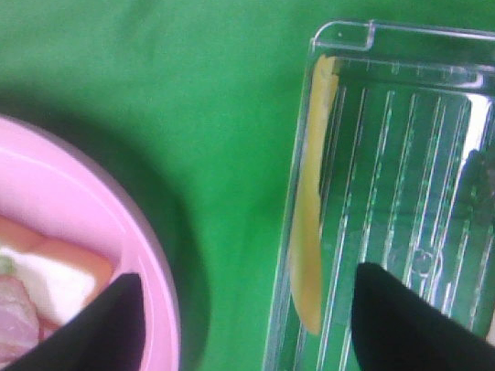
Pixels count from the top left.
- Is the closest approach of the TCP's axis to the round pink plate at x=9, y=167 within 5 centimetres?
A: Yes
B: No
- B: No
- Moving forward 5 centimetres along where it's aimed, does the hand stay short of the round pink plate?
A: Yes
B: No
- A: Yes
